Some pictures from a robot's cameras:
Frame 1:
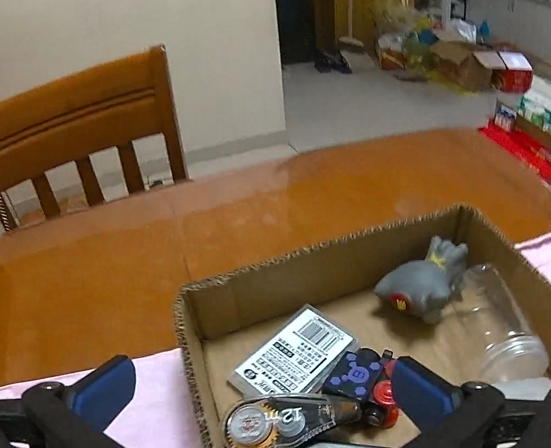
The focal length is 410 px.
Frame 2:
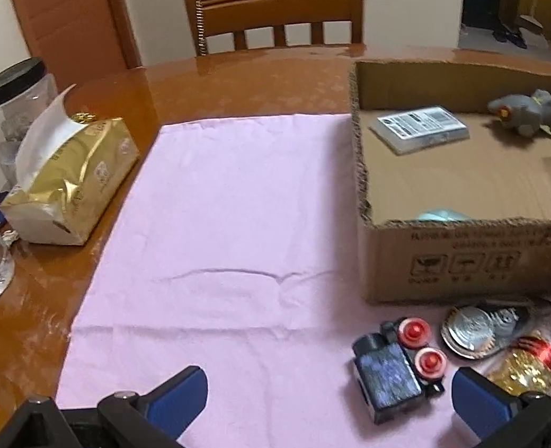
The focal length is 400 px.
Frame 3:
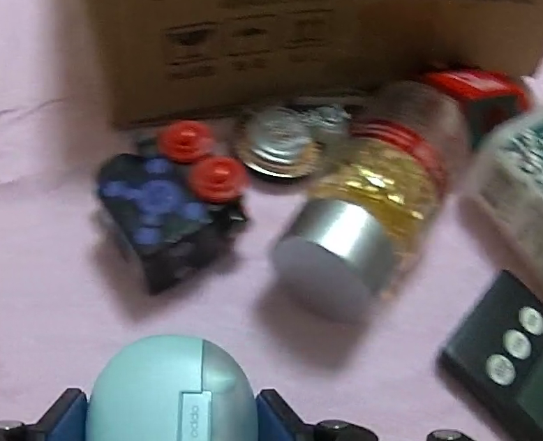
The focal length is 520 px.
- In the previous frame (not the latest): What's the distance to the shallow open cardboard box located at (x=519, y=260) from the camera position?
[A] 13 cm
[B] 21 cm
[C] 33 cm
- B
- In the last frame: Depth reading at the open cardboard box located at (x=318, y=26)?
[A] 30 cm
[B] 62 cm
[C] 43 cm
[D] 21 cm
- D
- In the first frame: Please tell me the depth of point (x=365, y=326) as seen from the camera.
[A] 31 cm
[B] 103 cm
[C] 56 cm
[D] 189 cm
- A
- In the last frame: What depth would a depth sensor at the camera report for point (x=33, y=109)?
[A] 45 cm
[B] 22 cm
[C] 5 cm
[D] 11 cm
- B
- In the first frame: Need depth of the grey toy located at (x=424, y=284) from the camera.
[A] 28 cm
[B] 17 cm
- A
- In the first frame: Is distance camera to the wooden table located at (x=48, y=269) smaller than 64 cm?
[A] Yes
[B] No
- A
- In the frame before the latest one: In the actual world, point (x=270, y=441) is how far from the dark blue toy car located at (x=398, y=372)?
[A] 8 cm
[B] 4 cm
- A
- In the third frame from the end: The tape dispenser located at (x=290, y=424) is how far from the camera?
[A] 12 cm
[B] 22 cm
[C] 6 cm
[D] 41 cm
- B
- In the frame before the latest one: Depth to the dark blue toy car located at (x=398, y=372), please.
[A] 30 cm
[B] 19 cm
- B
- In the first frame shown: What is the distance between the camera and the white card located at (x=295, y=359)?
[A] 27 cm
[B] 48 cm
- A
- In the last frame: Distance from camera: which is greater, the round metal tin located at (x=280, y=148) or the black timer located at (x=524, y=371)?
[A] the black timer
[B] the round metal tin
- B
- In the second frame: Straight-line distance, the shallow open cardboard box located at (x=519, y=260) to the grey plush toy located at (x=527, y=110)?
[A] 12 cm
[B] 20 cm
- B
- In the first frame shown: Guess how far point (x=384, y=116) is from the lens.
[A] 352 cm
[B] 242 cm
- B
